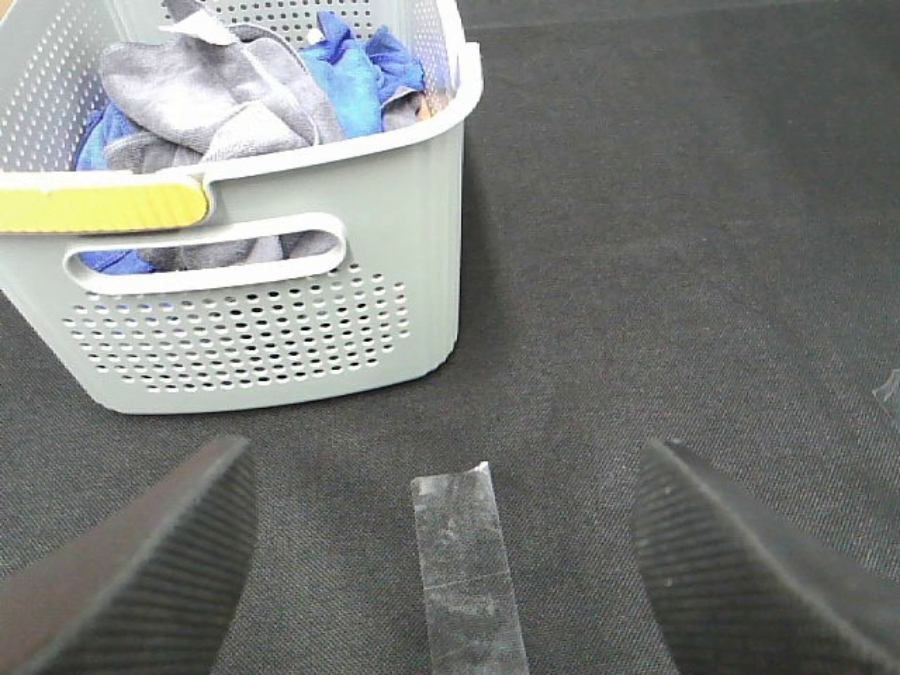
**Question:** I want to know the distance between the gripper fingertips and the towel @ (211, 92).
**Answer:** 394mm away.

